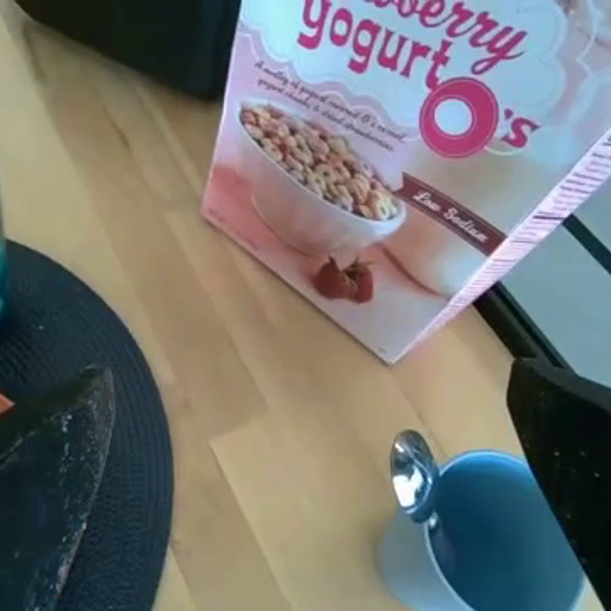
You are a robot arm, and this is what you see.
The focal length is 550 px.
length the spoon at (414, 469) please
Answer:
0.039 m
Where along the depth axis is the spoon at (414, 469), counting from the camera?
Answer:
0.235 m
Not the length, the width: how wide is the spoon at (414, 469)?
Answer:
0.019 m
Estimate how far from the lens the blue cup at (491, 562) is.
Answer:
0.274 m
